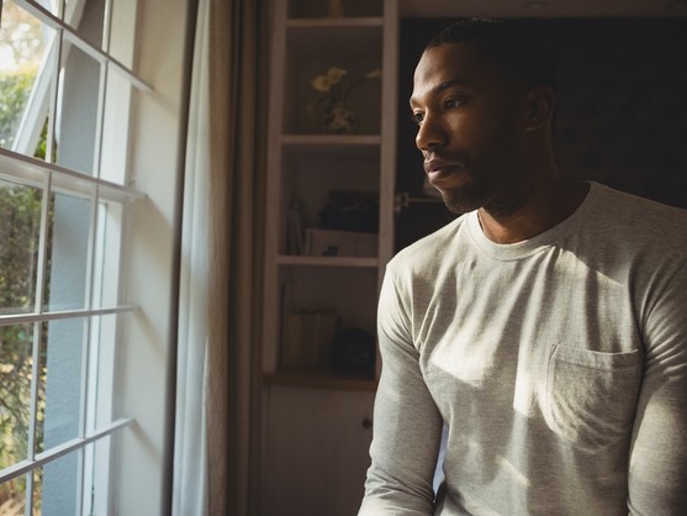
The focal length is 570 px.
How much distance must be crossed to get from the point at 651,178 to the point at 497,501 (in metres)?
1.97

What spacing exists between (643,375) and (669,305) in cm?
13

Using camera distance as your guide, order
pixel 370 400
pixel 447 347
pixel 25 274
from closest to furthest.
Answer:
pixel 447 347
pixel 25 274
pixel 370 400

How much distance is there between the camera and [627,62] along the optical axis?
2.54 metres

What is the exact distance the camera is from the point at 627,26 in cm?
256

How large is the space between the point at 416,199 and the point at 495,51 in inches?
57.9

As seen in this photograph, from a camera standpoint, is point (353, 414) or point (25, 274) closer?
point (25, 274)

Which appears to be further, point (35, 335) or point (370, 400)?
point (370, 400)

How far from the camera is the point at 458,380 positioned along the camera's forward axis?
1.09 meters

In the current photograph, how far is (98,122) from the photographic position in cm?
169

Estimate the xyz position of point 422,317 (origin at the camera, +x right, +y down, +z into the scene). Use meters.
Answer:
(0.16, 0.12, 1.18)

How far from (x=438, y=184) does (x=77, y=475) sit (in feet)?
4.45

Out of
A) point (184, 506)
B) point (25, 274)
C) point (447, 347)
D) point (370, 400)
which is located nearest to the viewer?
point (447, 347)

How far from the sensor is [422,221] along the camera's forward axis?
2625 mm

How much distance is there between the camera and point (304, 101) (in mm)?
2697

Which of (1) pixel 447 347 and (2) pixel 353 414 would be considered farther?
(2) pixel 353 414

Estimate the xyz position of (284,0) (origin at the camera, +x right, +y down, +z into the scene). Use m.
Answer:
(-0.24, -1.04, 2.33)

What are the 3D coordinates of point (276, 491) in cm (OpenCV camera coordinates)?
(-26, 93, 228)

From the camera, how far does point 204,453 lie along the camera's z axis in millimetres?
1668

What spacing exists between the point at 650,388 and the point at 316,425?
1.56 meters

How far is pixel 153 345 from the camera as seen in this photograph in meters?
1.79

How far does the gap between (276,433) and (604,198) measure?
1.66 metres

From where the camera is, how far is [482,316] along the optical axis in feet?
3.59
